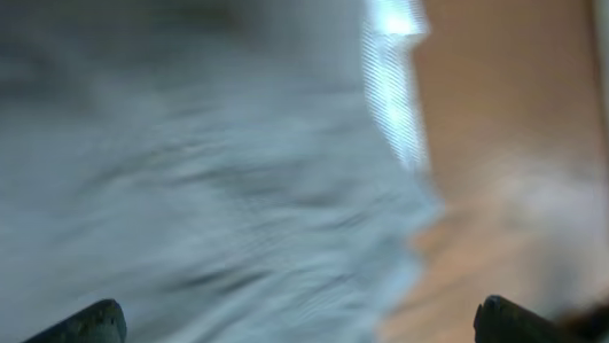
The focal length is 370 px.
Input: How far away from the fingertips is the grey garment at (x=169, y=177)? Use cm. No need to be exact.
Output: 14 cm
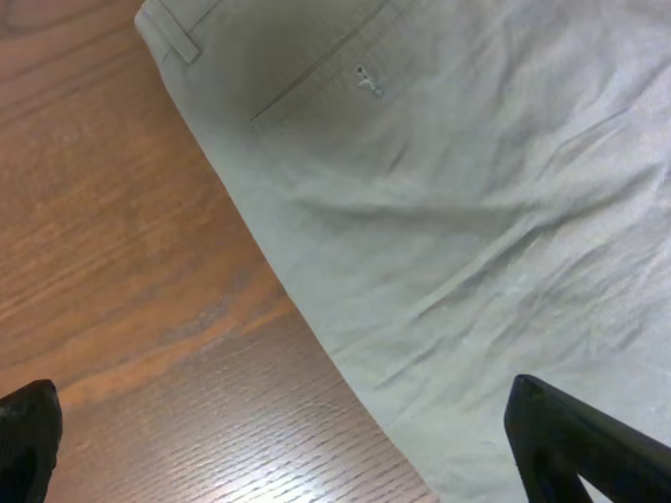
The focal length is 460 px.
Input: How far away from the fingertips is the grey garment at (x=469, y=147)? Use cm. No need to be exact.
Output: 21 cm
